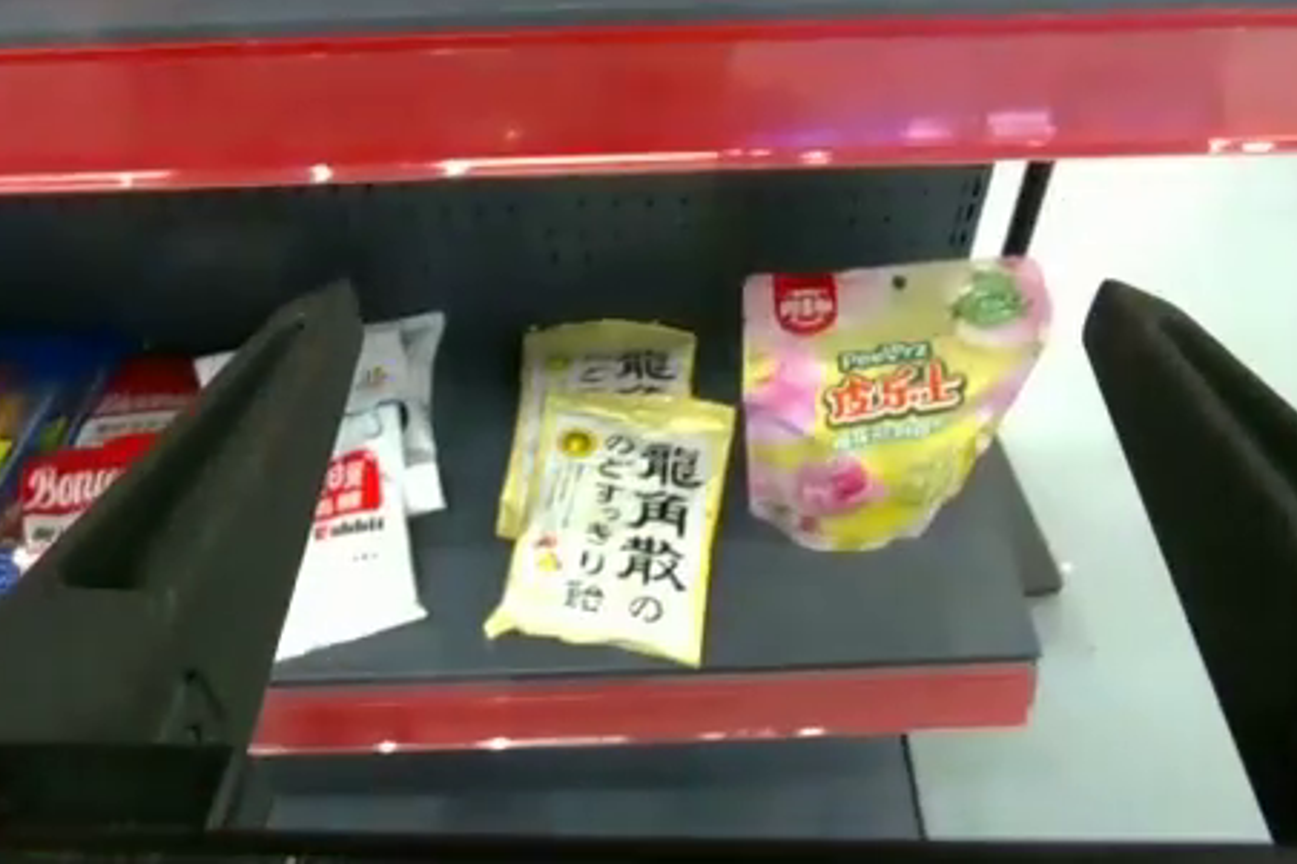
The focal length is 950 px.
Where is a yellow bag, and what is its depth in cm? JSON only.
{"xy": [612, 549], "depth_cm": 60.5}
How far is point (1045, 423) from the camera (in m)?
1.365
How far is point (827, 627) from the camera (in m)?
0.598
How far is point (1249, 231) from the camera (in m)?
1.620
